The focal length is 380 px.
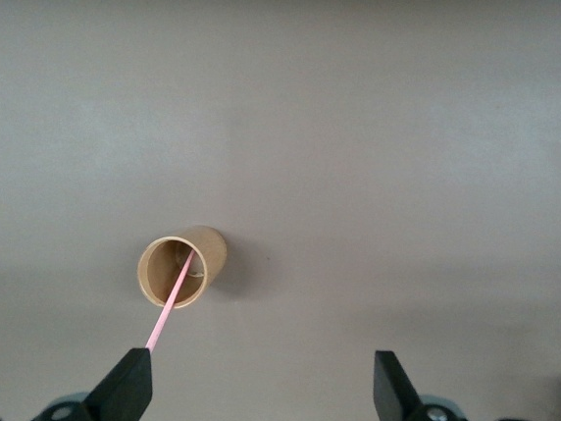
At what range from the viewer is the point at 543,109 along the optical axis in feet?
1.680

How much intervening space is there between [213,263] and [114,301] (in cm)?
19.8

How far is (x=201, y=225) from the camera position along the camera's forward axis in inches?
21.26

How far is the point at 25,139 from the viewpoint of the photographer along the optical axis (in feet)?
1.756

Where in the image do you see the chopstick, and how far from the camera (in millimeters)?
[178, 284], 440 millimeters

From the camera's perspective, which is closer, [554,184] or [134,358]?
[134,358]

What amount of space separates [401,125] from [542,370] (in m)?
0.423

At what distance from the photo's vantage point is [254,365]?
1.828ft

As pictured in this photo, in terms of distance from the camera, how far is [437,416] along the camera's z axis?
100 millimetres

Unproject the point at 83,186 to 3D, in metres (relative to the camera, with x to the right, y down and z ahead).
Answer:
(-0.276, -0.033, 0.539)

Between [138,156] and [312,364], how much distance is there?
0.390 meters

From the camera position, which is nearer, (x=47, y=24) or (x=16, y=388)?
(x=47, y=24)

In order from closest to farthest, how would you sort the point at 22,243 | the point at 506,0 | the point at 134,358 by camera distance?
the point at 134,358, the point at 506,0, the point at 22,243

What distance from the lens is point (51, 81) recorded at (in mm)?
527

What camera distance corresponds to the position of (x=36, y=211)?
0.544m

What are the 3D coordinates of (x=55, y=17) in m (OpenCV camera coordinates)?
(-0.300, -0.258, 0.519)

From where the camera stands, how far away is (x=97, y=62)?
20.58 inches

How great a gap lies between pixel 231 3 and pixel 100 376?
0.565 m
